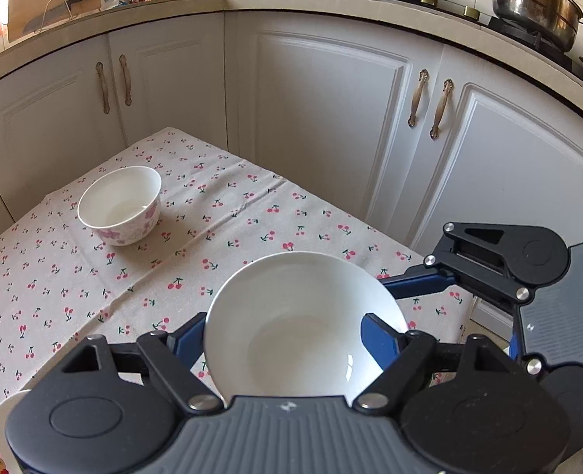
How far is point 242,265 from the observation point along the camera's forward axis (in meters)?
0.293

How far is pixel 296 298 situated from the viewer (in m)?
0.173

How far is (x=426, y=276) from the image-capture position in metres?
0.151

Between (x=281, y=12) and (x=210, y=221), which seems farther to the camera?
(x=281, y=12)

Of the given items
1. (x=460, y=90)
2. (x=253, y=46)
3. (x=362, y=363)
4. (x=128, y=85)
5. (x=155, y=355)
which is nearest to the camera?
(x=155, y=355)

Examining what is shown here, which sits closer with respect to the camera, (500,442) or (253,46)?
(500,442)

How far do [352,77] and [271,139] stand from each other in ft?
1.153

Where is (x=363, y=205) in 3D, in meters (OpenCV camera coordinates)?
(0.203, -0.090, 0.800)

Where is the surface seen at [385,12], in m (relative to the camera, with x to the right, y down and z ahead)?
(0.181, -0.433, 0.407)

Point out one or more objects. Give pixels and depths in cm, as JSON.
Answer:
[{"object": "beige cherry-print tablecloth", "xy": [59, 283], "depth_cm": 25.3}, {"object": "wide white glazed ceramic bowl", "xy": [303, 299], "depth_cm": 17.4}]

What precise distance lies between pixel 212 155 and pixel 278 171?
512 mm

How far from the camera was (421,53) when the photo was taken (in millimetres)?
458

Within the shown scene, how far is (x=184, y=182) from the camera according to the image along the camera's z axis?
1.259 ft

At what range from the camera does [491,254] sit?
13.4 cm

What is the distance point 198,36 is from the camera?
648 millimetres

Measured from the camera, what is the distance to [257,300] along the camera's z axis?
162mm

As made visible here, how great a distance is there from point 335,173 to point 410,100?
31.2 cm

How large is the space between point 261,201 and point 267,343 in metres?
0.231
